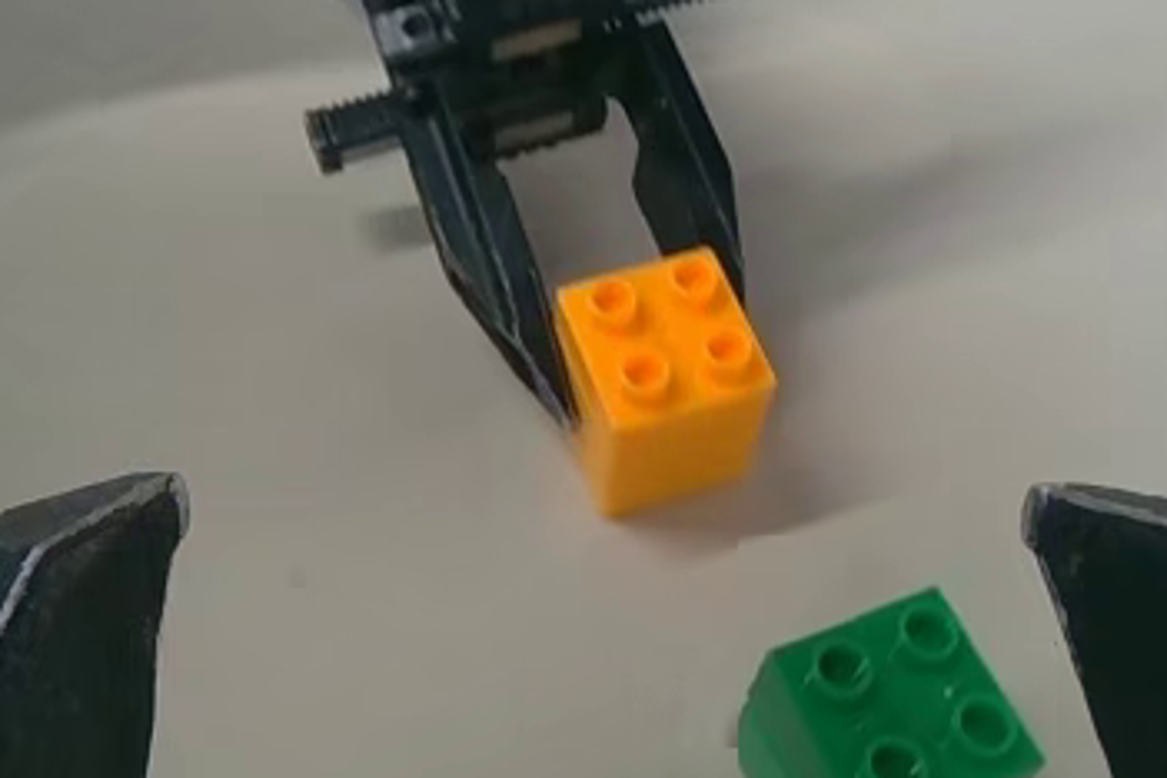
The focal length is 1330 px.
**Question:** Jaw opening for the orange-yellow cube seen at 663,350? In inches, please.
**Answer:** approx. 1.3in

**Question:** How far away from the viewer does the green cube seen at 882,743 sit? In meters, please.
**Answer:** approx. 0.185m

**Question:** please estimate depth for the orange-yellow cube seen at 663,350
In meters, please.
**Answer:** approx. 0.230m

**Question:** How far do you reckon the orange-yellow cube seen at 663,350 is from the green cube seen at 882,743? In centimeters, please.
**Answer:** approx. 7.6cm

